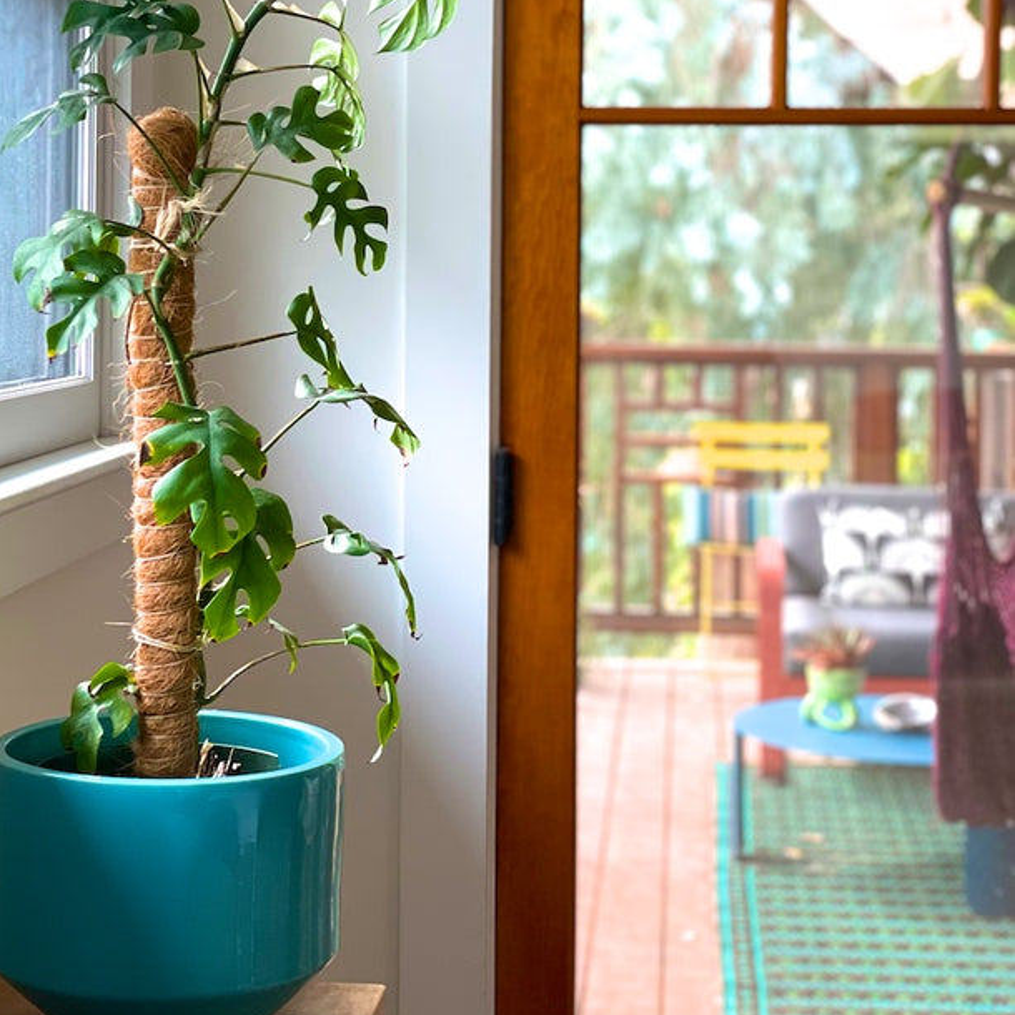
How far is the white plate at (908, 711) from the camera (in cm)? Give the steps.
Edges: (872, 713), (936, 713)
True size: about 7.9 cm
Size in the image = 936 - 872 = 64 px
Focal length: about 1840 px
Depth = focal length * true size / size in the image = 1840 * 7.9 / 64 = 227.1 cm
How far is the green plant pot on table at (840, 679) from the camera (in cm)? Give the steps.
Edges: (835, 627), (835, 731)
True size: about 13.0 cm
Size in the image = 731 - 627 = 104 px
Depth = focal length * true size / size in the image = 1840 * 13.0 / 104 = 230.0 cm
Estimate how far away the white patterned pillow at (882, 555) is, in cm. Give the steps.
Edges: (821, 553), (944, 553)
True size: about 15.3 cm
Size in the image = 944 - 821 = 123 px
Depth = focal length * true size / size in the image = 1840 * 15.3 / 123 = 228.9 cm
